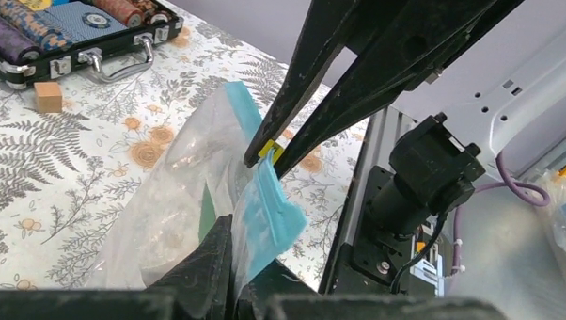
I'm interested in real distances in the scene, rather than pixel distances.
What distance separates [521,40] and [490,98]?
0.32m

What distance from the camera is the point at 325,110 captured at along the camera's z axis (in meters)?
0.16

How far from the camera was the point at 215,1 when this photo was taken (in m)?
0.76

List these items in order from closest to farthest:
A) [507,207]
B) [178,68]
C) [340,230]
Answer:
[340,230] → [178,68] → [507,207]

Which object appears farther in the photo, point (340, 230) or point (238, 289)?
point (340, 230)

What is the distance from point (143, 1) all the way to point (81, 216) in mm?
399

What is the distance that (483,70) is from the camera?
2.313ft

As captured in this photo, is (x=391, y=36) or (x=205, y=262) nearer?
(x=205, y=262)

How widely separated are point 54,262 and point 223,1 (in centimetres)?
58.5

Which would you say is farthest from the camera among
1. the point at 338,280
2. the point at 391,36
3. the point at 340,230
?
the point at 340,230

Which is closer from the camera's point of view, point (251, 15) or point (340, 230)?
point (340, 230)

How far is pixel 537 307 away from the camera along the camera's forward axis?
1.766ft

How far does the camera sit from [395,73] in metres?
0.15

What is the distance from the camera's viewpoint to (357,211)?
20.67 inches

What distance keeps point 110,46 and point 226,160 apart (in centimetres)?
42.3

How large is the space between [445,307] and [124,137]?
1.552ft

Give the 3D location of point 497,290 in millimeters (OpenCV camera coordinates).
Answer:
(269, 165, 531)

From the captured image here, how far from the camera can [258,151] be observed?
17.3cm

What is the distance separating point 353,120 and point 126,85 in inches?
16.76

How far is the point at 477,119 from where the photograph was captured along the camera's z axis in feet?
1.39

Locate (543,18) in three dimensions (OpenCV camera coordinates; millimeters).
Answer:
(381, -208, 643)

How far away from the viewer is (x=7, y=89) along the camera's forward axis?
439mm

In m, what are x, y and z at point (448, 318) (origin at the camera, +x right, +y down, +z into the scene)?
(0.013, 0.013, 0.034)
